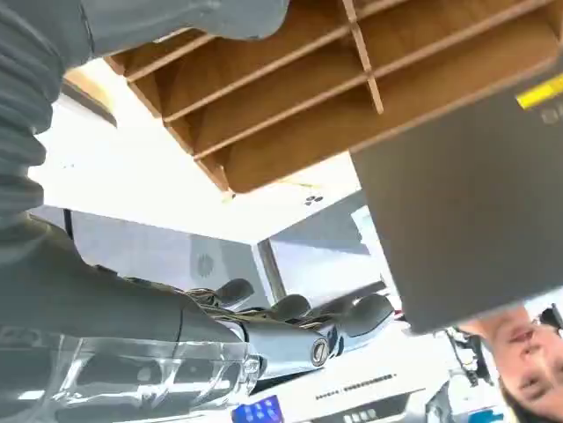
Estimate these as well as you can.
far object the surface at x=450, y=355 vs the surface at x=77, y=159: The surface at x=450, y=355
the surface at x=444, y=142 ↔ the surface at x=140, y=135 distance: 10 inches
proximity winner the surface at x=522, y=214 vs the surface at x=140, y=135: The surface at x=522, y=214
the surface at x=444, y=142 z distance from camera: 12 inches
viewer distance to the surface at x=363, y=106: 8 inches
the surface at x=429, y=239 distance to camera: 11 inches
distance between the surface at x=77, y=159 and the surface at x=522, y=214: 13 inches
